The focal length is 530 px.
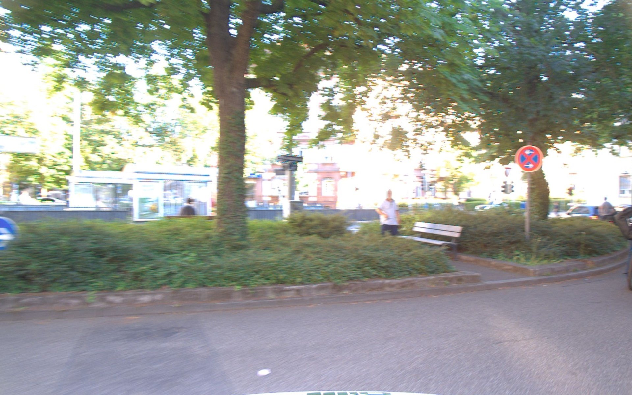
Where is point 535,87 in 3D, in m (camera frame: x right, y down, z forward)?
(6.93, -3.28, 17.15)

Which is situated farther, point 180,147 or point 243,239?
point 180,147

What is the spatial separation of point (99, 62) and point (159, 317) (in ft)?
31.2

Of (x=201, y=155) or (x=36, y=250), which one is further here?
(x=201, y=155)

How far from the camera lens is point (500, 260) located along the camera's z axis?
1135cm

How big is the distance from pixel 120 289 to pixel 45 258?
112 centimetres

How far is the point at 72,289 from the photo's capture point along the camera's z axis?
25.0 feet

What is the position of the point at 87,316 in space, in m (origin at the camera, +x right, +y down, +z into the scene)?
(-3.16, 1.57, 7.18)

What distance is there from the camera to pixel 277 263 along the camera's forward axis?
8.60 metres

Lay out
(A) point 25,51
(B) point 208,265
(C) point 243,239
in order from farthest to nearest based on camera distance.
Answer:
1. (A) point 25,51
2. (C) point 243,239
3. (B) point 208,265

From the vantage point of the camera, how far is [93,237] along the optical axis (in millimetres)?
8164

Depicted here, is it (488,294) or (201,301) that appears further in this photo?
(488,294)

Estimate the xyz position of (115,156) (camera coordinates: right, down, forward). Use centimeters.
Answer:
(-1588, -280, 4102)

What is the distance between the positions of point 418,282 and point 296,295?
2.29m

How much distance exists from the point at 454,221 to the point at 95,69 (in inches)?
410

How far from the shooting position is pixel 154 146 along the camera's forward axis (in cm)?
4494

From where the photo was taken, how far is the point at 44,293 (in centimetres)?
748

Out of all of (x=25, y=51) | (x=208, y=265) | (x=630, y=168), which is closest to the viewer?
(x=208, y=265)

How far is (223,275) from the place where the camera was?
825cm

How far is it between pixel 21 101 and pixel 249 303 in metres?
37.0

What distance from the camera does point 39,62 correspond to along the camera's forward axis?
1316 cm

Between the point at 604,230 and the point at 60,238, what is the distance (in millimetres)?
12903

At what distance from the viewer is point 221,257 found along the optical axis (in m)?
8.92
